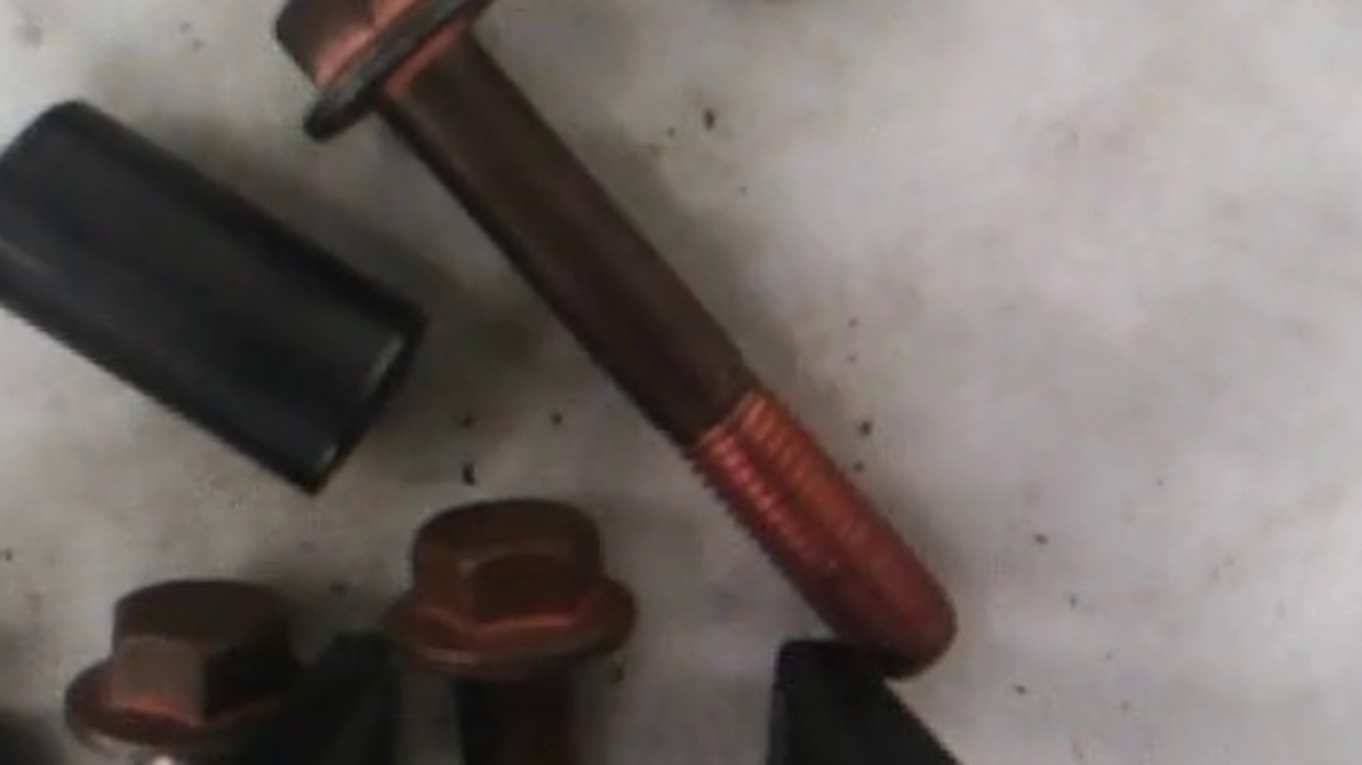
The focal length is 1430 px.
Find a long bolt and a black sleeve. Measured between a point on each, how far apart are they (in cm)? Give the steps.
Long bolt: at (606, 292), depth: about 11.5 cm
Black sleeve: at (184, 292), depth: about 11.1 cm
Offset across the image: about 3.3 cm
Depth offset = 11.5 - 11.1 = 0.4 cm
Straight-line distance = sqrt(offset across the image^2 + depth offset^2) = sqrt(3.3^2 + 0.4^2) = 3.3 cm
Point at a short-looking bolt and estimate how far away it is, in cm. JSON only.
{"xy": [184, 670], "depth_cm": 11.3}
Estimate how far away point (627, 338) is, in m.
0.12
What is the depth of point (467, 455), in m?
0.13
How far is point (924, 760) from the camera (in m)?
0.09
